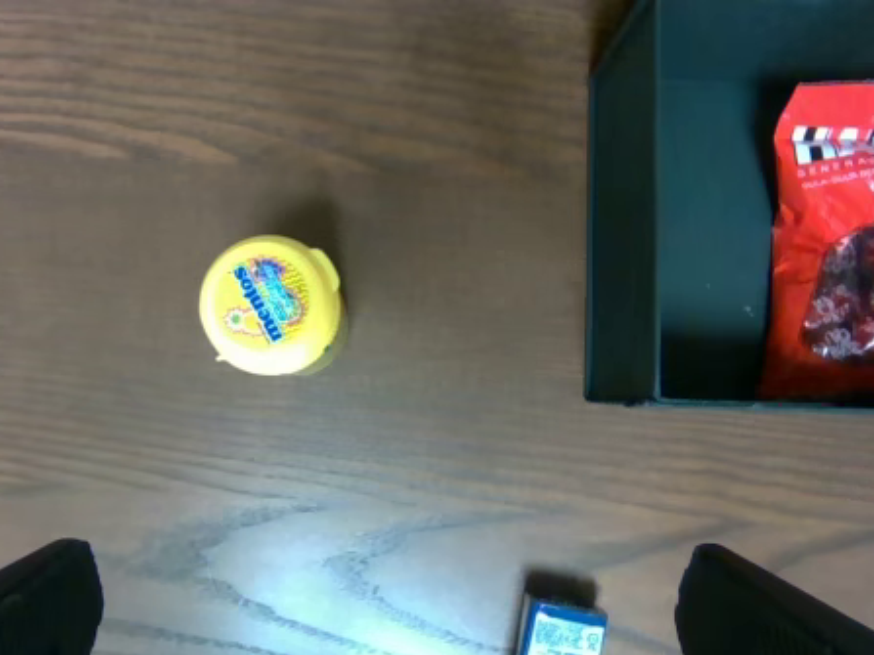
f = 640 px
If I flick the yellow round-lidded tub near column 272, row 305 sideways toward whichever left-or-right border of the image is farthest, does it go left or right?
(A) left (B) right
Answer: B
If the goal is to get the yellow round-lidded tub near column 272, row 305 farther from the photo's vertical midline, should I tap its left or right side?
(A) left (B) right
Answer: B
